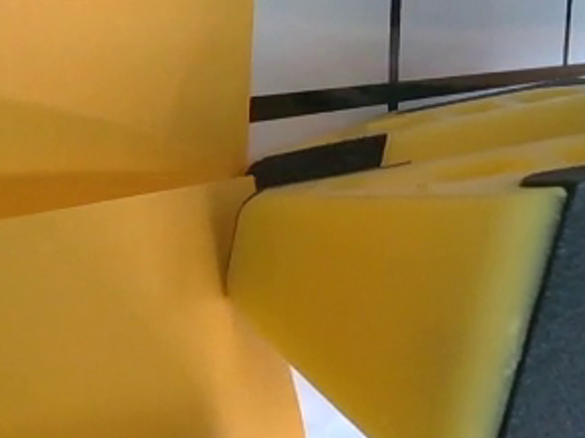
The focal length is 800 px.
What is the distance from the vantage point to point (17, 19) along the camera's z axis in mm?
86

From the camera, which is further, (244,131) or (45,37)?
(244,131)

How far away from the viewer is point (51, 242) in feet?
0.295

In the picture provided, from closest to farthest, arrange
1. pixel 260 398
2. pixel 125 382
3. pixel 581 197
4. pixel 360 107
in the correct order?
pixel 581 197, pixel 125 382, pixel 260 398, pixel 360 107

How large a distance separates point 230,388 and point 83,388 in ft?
0.095

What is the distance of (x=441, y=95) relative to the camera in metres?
0.174

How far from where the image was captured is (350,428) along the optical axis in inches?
6.40

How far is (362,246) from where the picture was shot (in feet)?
0.285

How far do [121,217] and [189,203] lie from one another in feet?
0.041

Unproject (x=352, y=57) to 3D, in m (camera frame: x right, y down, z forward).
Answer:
(0.011, -0.029, 0.144)

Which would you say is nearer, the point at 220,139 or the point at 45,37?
the point at 45,37

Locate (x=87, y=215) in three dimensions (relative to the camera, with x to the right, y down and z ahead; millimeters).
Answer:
(-25, 0, 94)

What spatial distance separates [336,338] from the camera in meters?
0.090

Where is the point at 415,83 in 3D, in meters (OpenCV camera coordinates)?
(0.024, -0.027, 0.163)

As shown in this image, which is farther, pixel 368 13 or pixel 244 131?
pixel 368 13

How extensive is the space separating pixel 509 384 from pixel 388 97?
0.282 feet

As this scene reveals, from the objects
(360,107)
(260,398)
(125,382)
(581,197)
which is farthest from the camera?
(360,107)

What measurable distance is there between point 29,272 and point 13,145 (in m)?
0.014

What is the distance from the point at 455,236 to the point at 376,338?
0.049 feet

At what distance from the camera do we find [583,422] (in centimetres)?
8.1

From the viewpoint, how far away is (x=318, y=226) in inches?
3.59

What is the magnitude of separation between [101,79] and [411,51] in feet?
0.265

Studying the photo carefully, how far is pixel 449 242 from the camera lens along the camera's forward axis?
0.079 meters
